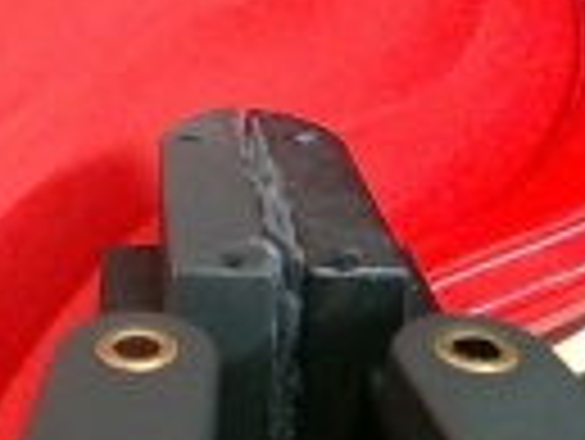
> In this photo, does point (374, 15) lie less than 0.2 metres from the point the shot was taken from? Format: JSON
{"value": true}
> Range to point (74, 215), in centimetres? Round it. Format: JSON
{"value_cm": 10}
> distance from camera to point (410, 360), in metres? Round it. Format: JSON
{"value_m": 0.07}
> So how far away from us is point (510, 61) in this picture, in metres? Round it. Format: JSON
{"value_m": 0.16}
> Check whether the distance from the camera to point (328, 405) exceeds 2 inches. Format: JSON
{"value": true}
